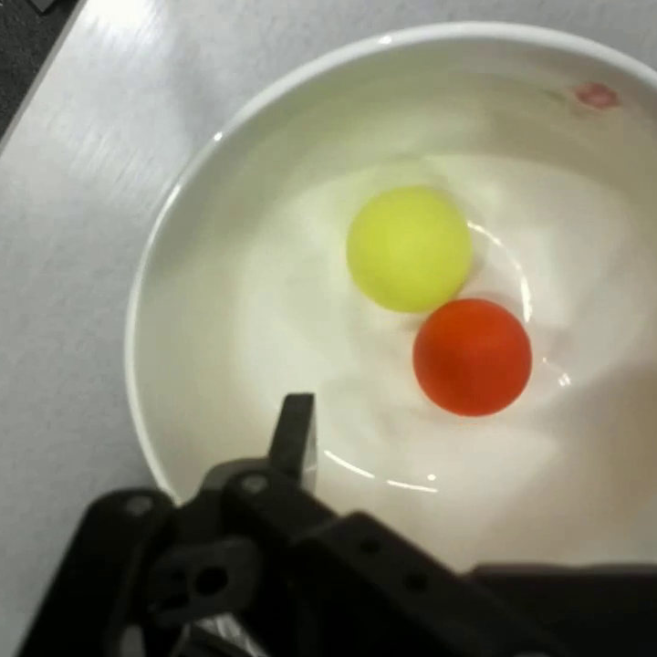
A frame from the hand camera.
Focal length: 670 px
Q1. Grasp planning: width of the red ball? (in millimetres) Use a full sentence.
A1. The real-world width of the red ball is close to 38 millimeters.

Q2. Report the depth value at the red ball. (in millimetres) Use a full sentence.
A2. The red ball appears at a camera distance of 214 millimeters.

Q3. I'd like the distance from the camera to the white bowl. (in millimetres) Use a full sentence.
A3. Relative to the camera, the white bowl sits at a depth of 209 millimeters.

